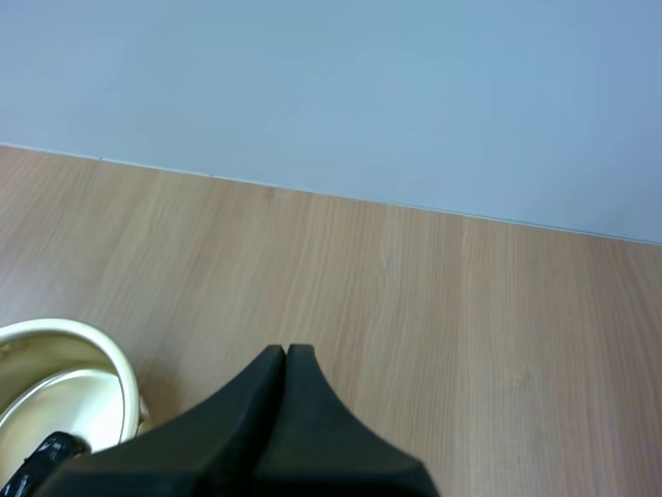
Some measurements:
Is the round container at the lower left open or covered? It is open at the top.
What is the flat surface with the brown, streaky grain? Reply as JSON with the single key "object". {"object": "wooden tabletop"}
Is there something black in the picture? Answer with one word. Yes
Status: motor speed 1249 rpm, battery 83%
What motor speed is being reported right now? The reported motor speed is 1249 rpm.
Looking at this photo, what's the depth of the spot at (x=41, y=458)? roughly 28.9 centimeters
